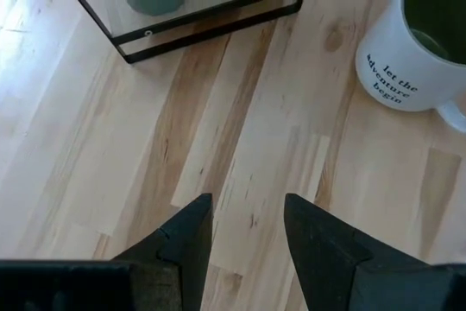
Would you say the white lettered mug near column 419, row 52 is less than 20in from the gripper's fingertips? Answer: Yes
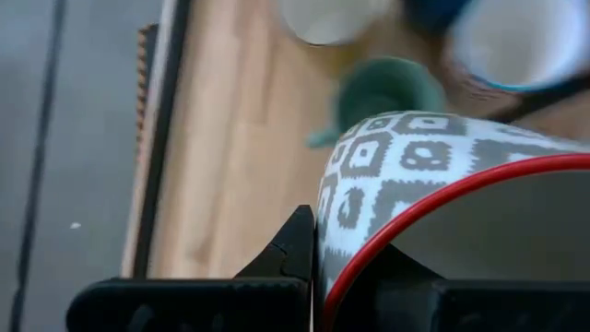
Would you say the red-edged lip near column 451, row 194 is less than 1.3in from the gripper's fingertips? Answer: No
